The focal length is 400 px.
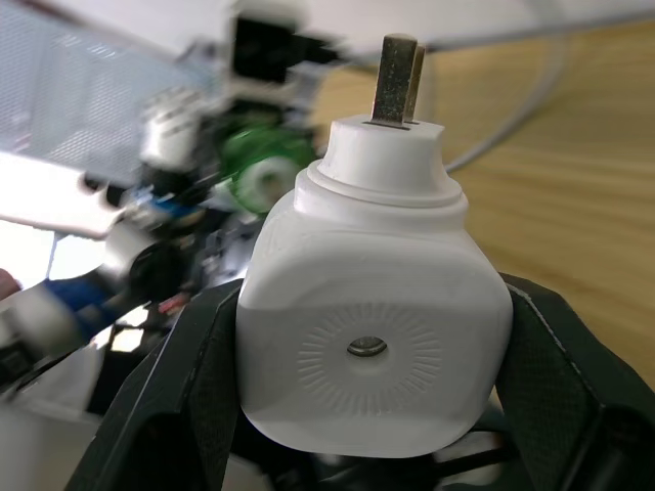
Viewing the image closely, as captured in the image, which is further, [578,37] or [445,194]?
[578,37]

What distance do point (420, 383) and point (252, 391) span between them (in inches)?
1.41

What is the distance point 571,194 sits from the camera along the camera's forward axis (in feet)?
0.981

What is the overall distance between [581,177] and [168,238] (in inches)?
13.32

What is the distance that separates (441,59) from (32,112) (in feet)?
3.697

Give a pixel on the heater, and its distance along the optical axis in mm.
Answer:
(374, 349), 85 mm

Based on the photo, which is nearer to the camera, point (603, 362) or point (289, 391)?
point (603, 362)

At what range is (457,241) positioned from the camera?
0.256ft

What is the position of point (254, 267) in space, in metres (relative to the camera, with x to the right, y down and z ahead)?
(-0.014, 0.004, 0.078)

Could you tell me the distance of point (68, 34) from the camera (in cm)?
104.5

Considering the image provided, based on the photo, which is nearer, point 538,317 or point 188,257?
point 538,317

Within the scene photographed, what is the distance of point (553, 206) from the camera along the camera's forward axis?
309 millimetres

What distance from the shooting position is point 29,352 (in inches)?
11.71

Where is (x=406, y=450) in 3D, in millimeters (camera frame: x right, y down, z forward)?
(19, 48, 94)

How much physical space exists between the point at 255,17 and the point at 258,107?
49 millimetres

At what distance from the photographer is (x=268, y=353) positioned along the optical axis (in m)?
0.080

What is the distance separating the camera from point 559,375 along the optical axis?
0.065 m

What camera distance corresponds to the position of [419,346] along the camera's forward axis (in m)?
0.081
